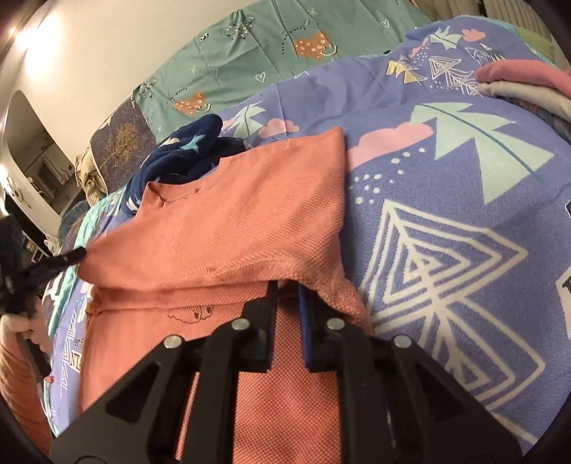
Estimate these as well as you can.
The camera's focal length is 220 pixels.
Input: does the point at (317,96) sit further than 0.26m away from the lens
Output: Yep.
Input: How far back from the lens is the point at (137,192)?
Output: 0.345m.
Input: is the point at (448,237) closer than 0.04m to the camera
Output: Nope.
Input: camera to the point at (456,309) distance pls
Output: 0.069m.
